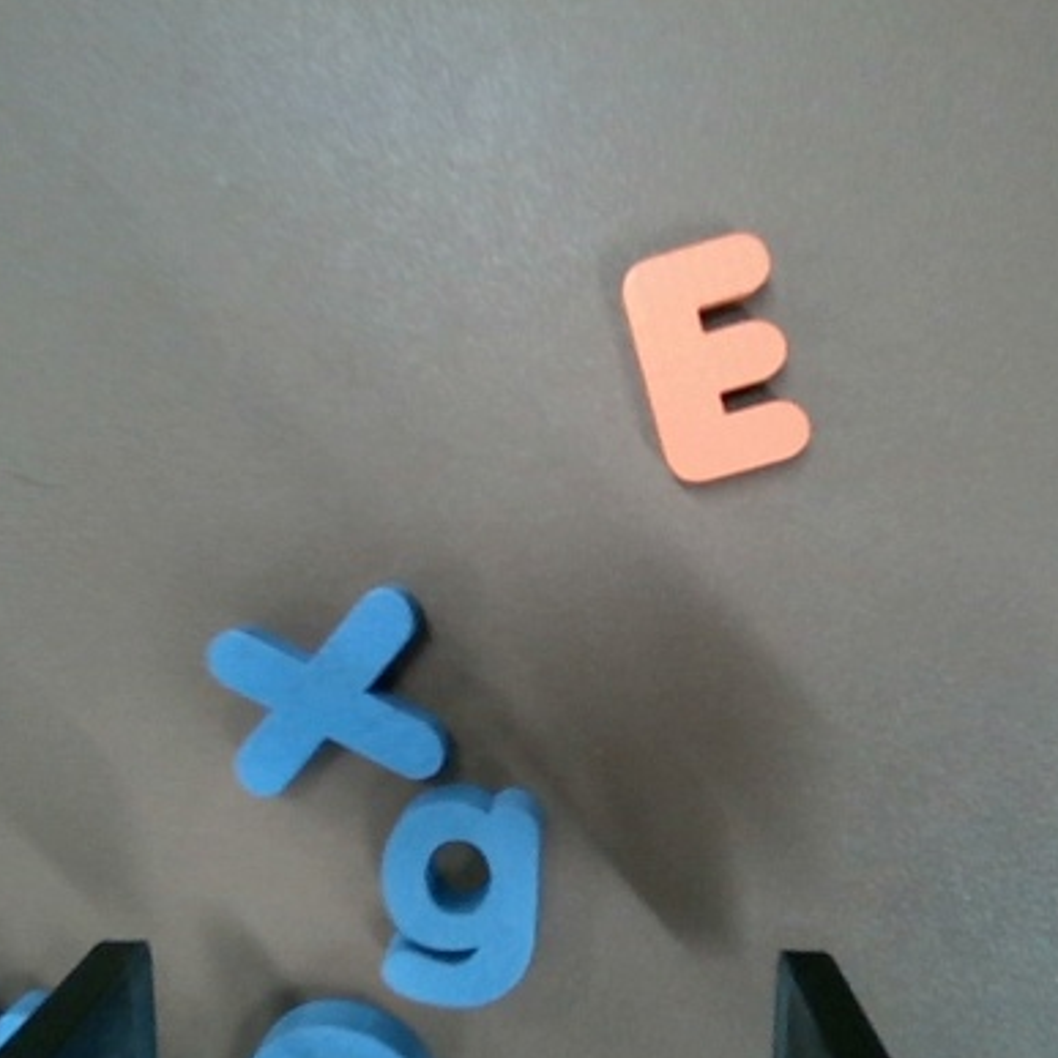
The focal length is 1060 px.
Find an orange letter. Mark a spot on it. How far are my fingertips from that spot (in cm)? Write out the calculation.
Where the fingertips would meet: at (467, 1000), depth ≈ 16.4 cm
Orange letter: at (693, 367), depth ≈ 14.8 cm
Forward = object depth - fingertip depth = 14.8 - 16.4 = -1.6 cm
Right of the fingertips ≈ 3.3 cm
Down from the fingertips ≈ -9.5 cm
Straight-line distance = sqrt(forward^2 + right^2 + down^2) = sqrt((-1.6)^2 + 3.3^2 + (-9.5)^2) = 10.2 cm
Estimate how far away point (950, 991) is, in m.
0.166
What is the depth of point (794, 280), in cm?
15.2
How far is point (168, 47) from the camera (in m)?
0.153
